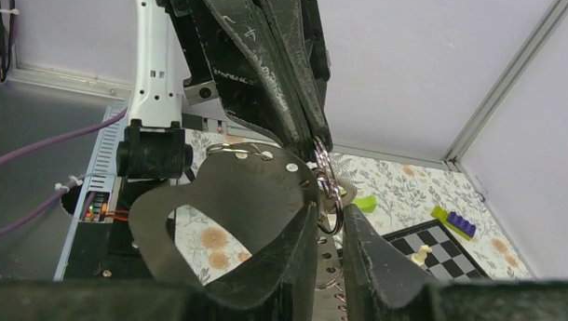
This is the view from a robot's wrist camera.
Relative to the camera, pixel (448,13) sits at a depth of 0.805 m.
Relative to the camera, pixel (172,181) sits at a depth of 0.603 m.
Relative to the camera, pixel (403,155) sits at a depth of 1.050 m.
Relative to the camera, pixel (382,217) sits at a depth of 0.766 m.
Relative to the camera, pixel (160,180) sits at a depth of 0.567 m.
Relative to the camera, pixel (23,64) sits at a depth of 0.775 m.
